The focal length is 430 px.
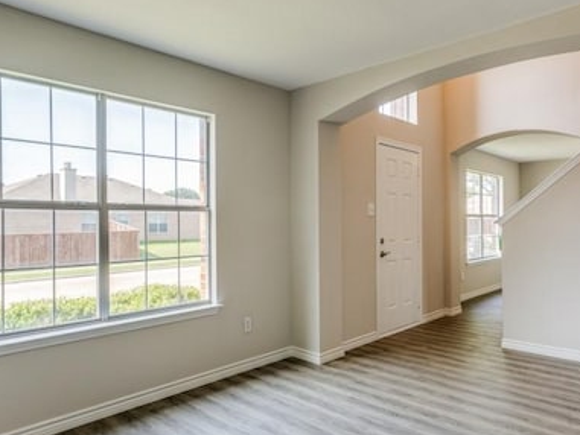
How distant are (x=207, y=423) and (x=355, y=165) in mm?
2815

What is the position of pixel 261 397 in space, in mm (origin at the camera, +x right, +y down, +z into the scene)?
(-202, 1359, 3281)

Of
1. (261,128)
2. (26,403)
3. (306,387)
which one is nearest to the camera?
(26,403)

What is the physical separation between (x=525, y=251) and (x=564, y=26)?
233 centimetres

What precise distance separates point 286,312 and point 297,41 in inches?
97.7

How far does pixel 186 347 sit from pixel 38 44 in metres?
2.33

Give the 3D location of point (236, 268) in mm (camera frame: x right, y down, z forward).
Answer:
(-450, 453, 3889)

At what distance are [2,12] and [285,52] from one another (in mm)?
1749

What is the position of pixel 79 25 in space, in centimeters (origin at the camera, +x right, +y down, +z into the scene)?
(-135, -125, 301)

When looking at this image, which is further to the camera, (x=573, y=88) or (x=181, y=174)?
(x=573, y=88)

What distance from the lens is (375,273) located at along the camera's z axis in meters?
4.74

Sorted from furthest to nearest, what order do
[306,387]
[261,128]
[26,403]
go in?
1. [261,128]
2. [306,387]
3. [26,403]

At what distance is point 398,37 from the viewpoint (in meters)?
2.97

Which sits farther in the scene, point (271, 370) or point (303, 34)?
point (271, 370)

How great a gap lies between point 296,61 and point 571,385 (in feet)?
11.1

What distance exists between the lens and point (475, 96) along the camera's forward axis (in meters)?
5.44

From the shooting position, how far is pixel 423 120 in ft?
17.9

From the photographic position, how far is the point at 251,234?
4.01 metres

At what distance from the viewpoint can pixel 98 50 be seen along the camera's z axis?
3143 mm

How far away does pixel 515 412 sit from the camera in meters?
2.79

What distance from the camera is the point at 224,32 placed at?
9.92 feet

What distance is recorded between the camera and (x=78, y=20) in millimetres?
2938

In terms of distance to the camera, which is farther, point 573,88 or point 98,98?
point 573,88
